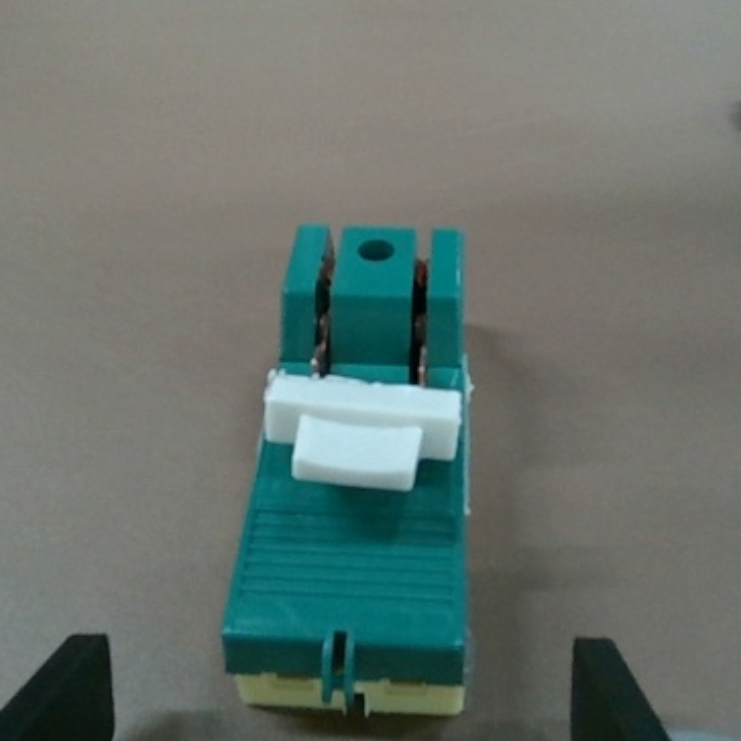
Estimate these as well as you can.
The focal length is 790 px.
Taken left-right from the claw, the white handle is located 0.5cm to the right.
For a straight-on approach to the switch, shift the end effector 0.4cm to the right and 4.7cm up.
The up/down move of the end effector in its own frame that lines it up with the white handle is 5.4cm up.
